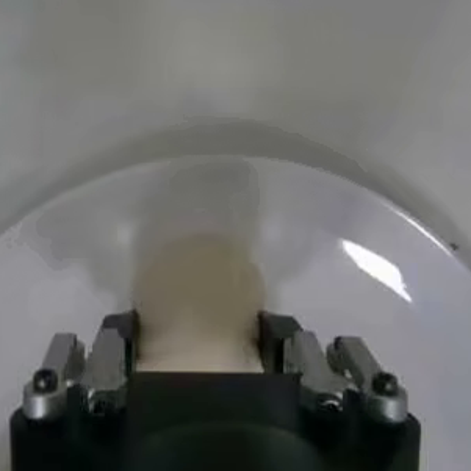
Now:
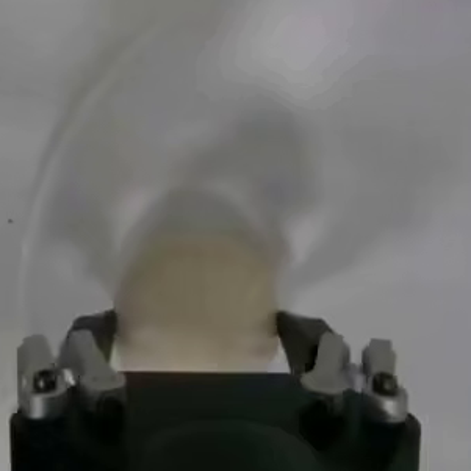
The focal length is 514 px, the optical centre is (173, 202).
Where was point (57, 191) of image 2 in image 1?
out of view
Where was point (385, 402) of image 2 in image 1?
on the gripper
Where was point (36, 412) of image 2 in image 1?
on the gripper
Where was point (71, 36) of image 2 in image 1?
out of view
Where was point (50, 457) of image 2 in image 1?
on the gripper
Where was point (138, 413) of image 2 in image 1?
on the gripper
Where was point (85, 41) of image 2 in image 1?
out of view
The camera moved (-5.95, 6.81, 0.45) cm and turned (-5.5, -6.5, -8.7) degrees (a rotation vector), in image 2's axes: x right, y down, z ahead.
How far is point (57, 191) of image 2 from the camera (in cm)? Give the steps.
In image 1: out of view, so can't triangulate
Estimated depth ~ 24.0 cm
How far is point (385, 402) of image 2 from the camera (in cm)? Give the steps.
In image 1: it moves with the camera, so can't triangulate
Estimated depth ~ 14.3 cm
